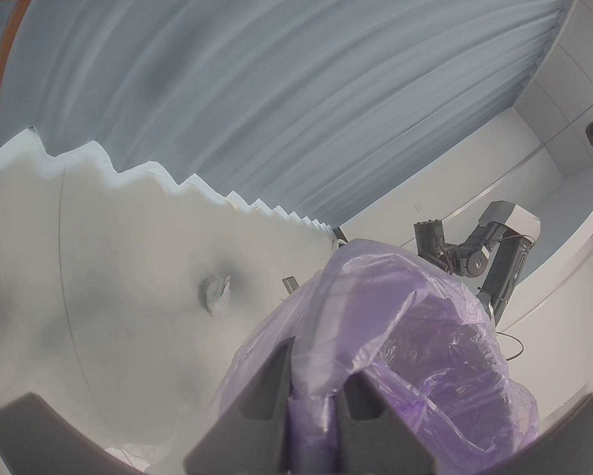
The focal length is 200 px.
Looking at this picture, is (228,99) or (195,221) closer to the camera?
(228,99)

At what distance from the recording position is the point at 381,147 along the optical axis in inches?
43.79

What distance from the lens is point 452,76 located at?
68.9 cm

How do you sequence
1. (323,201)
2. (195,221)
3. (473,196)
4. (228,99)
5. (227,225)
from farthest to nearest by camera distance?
(473,196)
(323,201)
(227,225)
(195,221)
(228,99)

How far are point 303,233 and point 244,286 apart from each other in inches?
32.99

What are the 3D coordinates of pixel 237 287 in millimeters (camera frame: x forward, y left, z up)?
(661, 198, -167)

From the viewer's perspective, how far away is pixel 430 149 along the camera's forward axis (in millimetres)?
1522

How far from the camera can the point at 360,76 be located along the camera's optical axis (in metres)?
0.569

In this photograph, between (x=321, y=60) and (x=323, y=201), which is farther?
(x=323, y=201)

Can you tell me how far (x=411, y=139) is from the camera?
3.810 ft

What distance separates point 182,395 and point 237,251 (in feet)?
1.703

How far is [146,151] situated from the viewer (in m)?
0.483

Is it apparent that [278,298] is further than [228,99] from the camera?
Yes

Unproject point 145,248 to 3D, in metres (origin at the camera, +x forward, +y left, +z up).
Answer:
(0.452, 0.387, -0.028)

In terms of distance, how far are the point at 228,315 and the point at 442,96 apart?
1468 mm

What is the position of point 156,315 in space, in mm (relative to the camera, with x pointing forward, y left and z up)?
(389, 316, -175)

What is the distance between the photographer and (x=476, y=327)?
0.128 m

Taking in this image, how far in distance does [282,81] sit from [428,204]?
6.894ft

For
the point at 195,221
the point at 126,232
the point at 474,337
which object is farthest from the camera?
the point at 195,221

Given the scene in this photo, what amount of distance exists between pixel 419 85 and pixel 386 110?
0.670ft

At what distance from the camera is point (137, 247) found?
0.434 meters

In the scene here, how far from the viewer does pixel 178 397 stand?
31.7cm

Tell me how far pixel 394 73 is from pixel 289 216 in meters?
1.032
